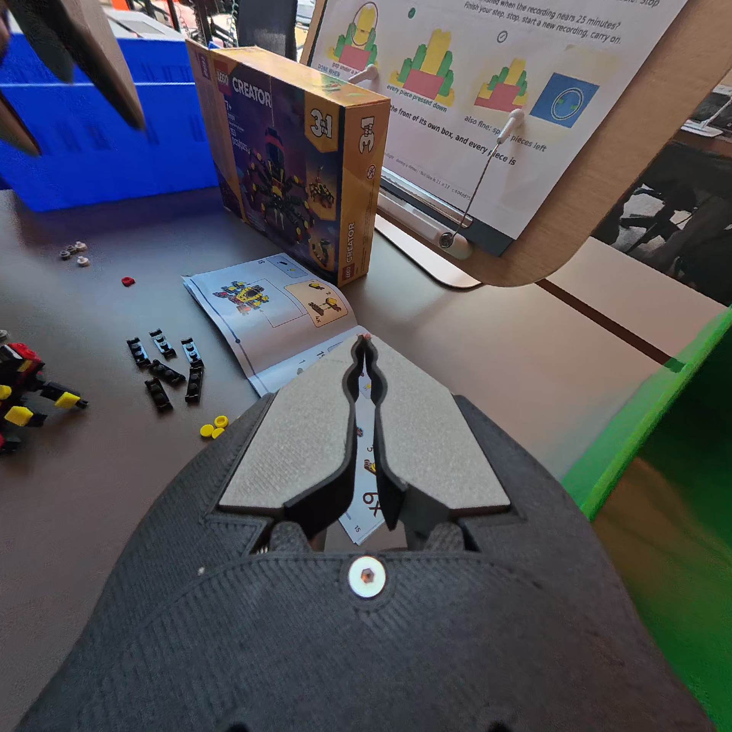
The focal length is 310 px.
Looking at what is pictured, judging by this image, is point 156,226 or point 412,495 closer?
point 412,495

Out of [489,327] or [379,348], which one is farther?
[489,327]

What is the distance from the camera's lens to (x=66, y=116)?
27.6 cm

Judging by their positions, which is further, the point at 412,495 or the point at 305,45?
the point at 305,45

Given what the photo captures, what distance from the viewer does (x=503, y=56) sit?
21.5 centimetres

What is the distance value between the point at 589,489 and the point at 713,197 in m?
1.949

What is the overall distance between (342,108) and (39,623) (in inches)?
12.11

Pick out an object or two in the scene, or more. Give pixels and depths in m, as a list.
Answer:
- blue bin [99, 138]: 0.299 m
- grey table [99, 495]: 0.168 m
- upright set box [293, 166]: 0.247 m
- printed sheet [495, 99]: 0.221 m
- open instruction booklet [269, 313]: 0.242 m

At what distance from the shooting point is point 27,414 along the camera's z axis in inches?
6.67

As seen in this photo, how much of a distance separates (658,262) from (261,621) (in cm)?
232.5

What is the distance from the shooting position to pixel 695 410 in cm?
25.4

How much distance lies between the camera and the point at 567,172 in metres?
0.204

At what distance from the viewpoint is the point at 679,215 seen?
5.805 ft

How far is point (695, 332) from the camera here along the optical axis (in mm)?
321

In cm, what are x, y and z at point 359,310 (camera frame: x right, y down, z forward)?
(-0.6, -5.1, 28.4)

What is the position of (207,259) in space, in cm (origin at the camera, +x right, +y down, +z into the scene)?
(-15.7, -10.5, 30.4)

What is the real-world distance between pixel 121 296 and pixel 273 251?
0.464ft

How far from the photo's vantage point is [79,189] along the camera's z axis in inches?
12.62
